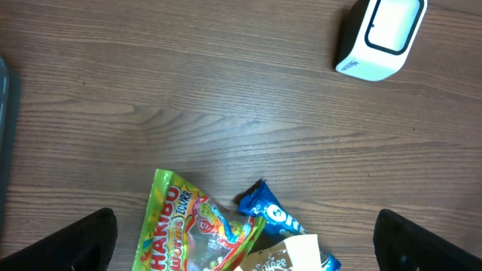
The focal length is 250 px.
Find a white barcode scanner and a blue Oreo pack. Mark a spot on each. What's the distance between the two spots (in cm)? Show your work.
White barcode scanner: at (384, 21), depth ≈ 34.9 cm
Blue Oreo pack: at (260, 204), depth ≈ 34.9 cm
Gap across the image ≈ 31.8 cm
Depth gap = 34.9 - 34.9 = 0.0 cm
Distance = √(gap across the image² + depth gap²) = √(31.8² + 0.0²) = 31.8 cm
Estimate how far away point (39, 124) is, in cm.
33.0
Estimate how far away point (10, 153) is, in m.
0.323
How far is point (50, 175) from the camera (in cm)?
33.0
